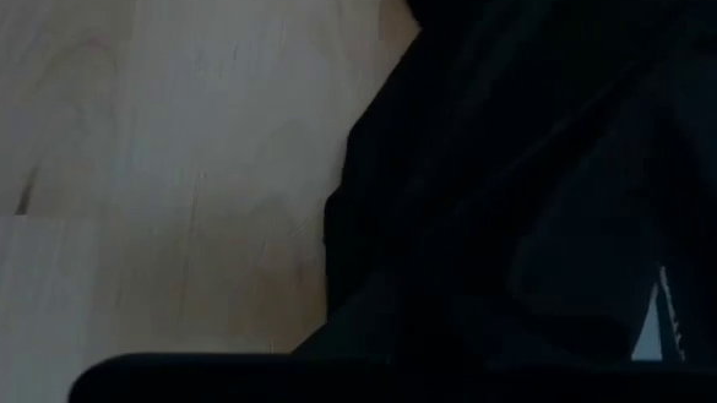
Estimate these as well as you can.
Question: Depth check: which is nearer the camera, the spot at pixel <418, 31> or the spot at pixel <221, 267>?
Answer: the spot at pixel <221, 267>

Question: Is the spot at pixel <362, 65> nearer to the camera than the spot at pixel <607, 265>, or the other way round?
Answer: the spot at pixel <362, 65>

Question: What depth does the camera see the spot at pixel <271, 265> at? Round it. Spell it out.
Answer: five inches

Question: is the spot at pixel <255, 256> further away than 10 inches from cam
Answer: no

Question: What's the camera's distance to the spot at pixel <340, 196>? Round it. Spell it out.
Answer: six inches

